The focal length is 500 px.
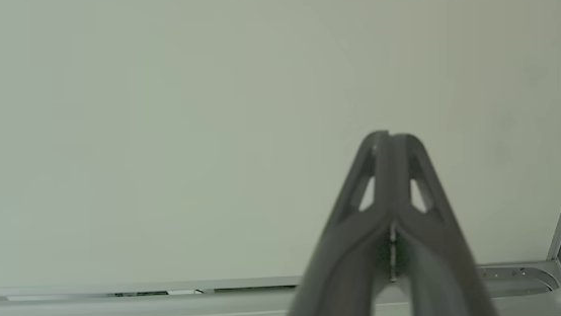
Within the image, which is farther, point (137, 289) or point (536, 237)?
point (137, 289)

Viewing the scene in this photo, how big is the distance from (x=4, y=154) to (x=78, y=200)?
12.1cm

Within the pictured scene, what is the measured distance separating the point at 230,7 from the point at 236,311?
516 millimetres

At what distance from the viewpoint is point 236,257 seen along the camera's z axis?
0.92m

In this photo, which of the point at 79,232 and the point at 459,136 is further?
the point at 79,232

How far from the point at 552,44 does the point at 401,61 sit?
0.22 meters

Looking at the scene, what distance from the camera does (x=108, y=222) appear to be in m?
0.87

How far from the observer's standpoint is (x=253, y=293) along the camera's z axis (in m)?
0.94

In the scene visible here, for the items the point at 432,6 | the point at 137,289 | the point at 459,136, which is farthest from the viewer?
the point at 137,289

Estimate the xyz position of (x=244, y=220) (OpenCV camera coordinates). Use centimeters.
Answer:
(-5.4, 10.1, 86.1)

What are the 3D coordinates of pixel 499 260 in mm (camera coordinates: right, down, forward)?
(418, 200, 916)

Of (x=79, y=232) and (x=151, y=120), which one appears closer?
(x=151, y=120)

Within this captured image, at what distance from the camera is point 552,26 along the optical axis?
622 millimetres

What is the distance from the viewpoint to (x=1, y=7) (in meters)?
0.65

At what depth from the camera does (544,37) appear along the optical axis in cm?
63.2

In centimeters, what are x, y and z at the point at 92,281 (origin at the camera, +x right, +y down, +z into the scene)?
(-31.7, 21.0, 96.0)

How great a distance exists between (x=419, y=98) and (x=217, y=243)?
1.398 feet

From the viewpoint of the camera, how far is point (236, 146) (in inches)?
30.34

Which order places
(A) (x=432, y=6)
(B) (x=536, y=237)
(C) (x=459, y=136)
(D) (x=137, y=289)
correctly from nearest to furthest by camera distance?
(A) (x=432, y=6)
(C) (x=459, y=136)
(B) (x=536, y=237)
(D) (x=137, y=289)

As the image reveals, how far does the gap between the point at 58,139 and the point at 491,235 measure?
0.72m

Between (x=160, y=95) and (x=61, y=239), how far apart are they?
13.15 inches

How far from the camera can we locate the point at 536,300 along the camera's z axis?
795mm

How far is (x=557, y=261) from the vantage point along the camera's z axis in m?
0.90
